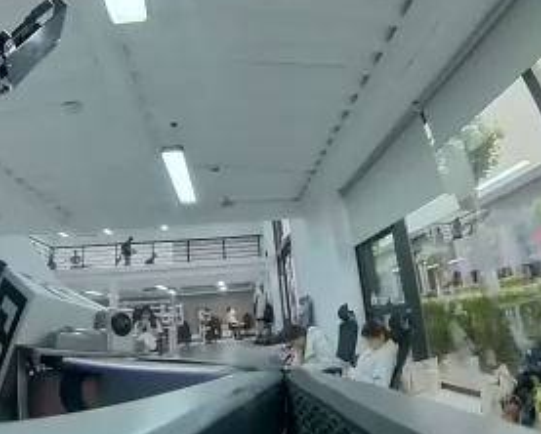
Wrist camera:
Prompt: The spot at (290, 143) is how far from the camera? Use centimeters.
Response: 288.2

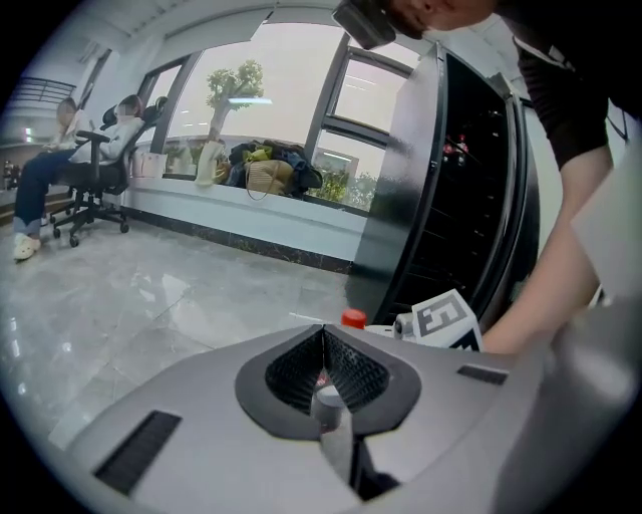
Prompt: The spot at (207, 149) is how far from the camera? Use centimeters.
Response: 67.4

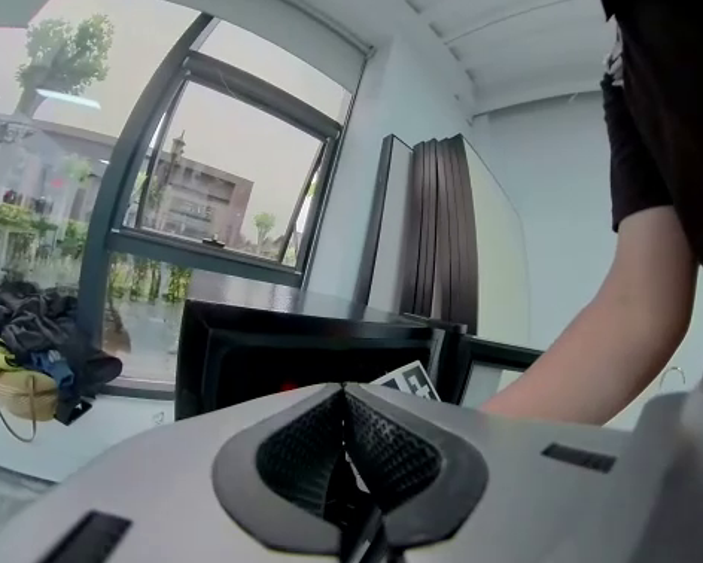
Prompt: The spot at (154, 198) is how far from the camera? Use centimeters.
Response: 69.0

